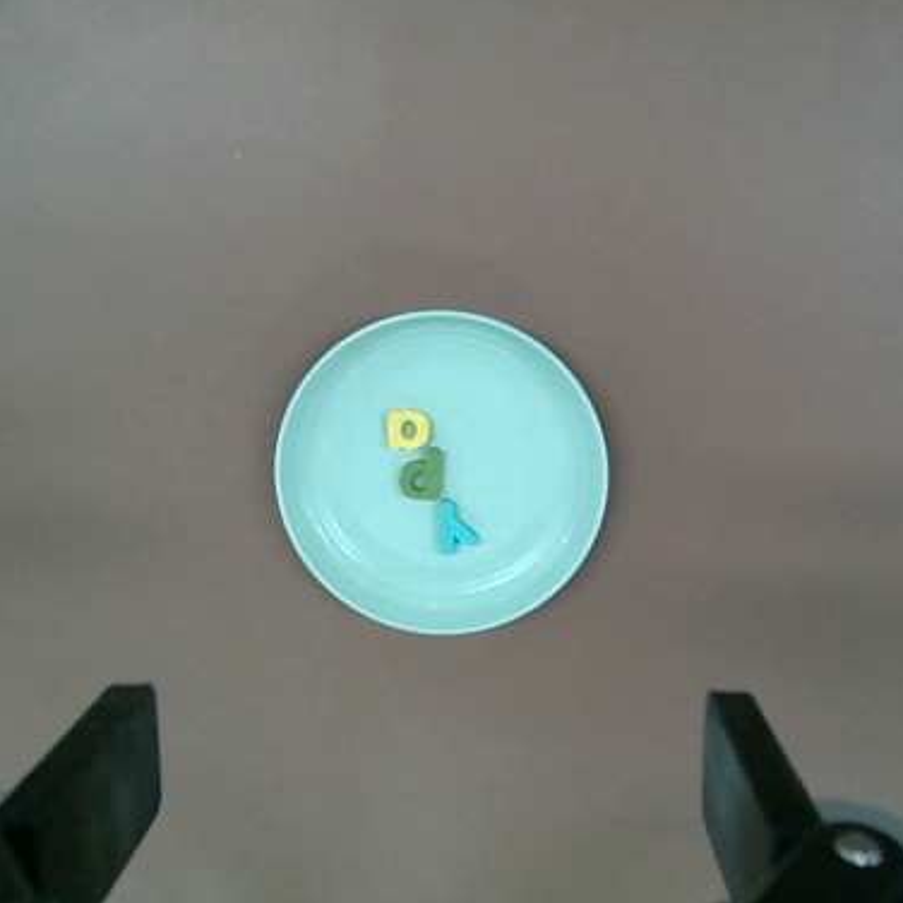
the green plate at (531, 423) forward distance from tips along the tool axis ... 40.3 cm.
the green plate at (531, 423) side relative to gripper (left/right) ... Right.
